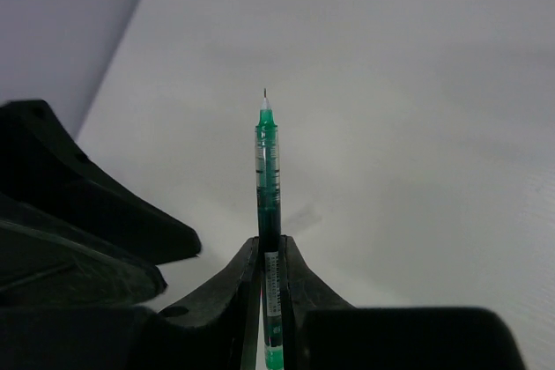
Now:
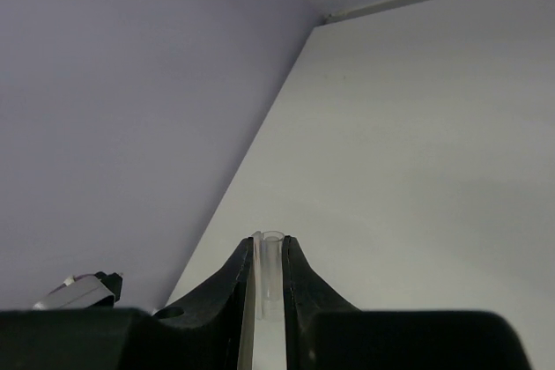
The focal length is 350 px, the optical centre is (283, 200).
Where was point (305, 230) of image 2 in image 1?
[190, 88]
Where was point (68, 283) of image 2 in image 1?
moved
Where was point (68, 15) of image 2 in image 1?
out of view
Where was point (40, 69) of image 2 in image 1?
out of view
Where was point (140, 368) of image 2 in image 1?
on the gripper
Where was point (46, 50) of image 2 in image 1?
out of view
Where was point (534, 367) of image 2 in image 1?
on the gripper
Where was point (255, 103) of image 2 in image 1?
out of view
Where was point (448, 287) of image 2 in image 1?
[334, 107]
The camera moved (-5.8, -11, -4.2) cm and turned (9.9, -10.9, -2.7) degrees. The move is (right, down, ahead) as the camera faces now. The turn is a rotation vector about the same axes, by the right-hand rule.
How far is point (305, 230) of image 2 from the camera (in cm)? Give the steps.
Match in image 1: (190, 88)
Lens distortion: small
Without the rotation = (190, 88) rotated by (-9.9, 10.9, 2.7) degrees = (265, 152)
Shift in y = 152 - 230 = -78 px
Pixels from centre = 152 - 200 = -48 px
Depth = (focal length * move down - pixels from centre * move ahead) / shift = (350 * (-11) - (-48) * (-4.2)) / (-78) = (-3850 - 201.6) / (-78) = -4051.6 / (-78) = 51.9 cm
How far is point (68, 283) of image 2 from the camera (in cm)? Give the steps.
Match in image 1: it moved, so can't triangulate
Depth by eye ≈ 22.8 cm
